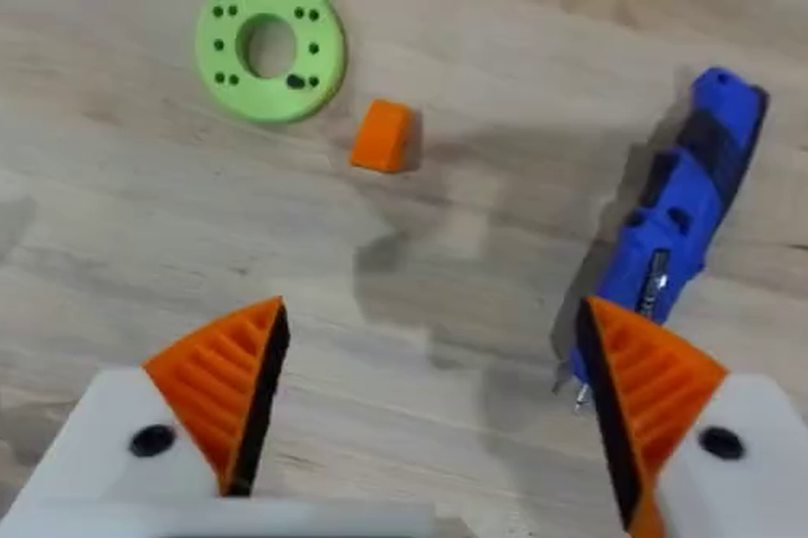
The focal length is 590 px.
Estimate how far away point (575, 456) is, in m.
0.41
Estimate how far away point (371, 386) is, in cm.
41.0
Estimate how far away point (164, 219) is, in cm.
39.2
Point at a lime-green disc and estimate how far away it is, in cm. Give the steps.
Location: (278, 98)
Edges: (198, 61), (344, 61)
Span in pixels = 344 - 198 = 146 px
Real span ~ 8.9 cm
Depth = focal length * real span / span in pixels = 590 * 8.9 / 146 = 36.0 cm
